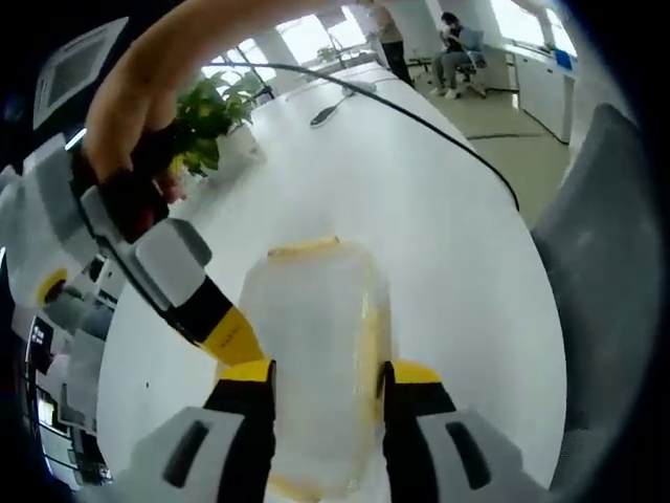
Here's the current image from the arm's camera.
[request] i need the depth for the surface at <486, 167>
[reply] About 22 cm.
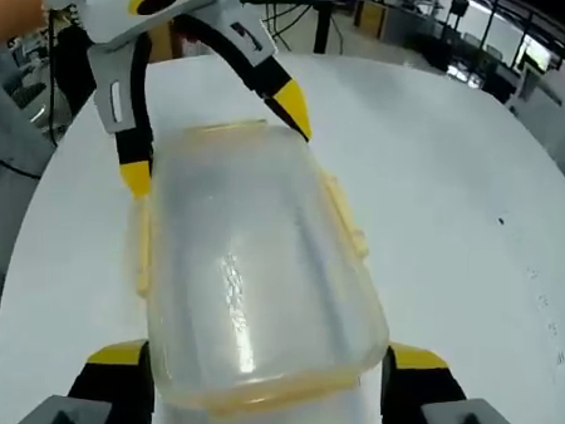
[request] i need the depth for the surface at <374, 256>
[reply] About 22 cm.
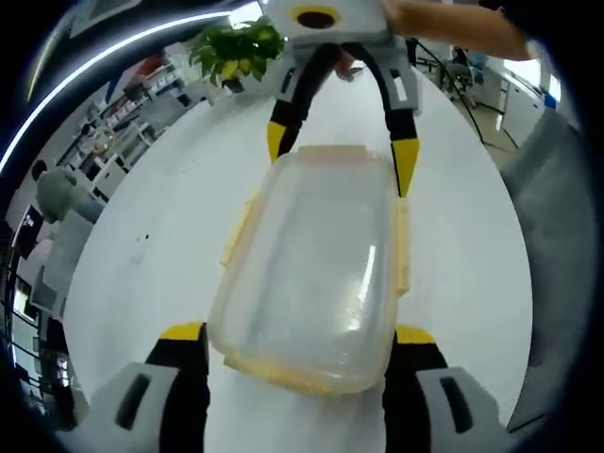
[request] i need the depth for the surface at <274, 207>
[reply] About 15 cm.
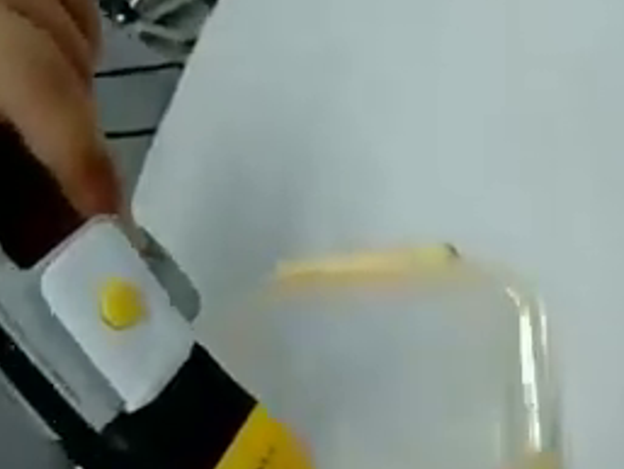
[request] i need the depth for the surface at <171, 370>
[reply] About 9 cm.
